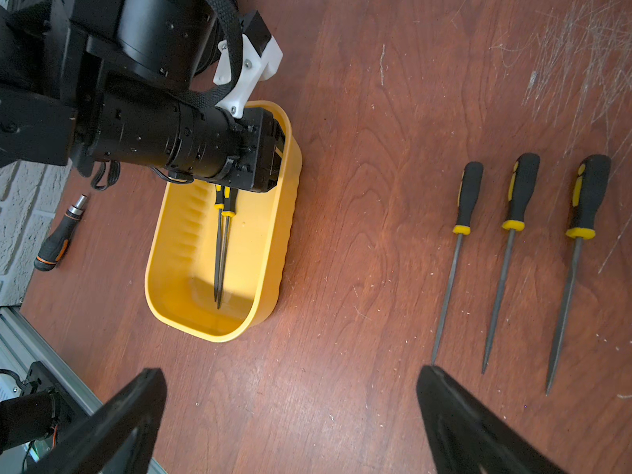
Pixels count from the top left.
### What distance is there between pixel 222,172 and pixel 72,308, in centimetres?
Just about 45.1 cm.

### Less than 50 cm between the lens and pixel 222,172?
yes

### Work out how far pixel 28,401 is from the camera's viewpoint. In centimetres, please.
37.1 cm or so.

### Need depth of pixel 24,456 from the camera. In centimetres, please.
38.3 cm.

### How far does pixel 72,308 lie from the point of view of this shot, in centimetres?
About 44.9 cm from the camera.

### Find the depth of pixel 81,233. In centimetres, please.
Approximately 48.0 cm.

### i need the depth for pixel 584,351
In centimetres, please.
21.7 cm or so.

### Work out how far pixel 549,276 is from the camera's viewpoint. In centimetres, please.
The camera is 23.1 cm from pixel 549,276.

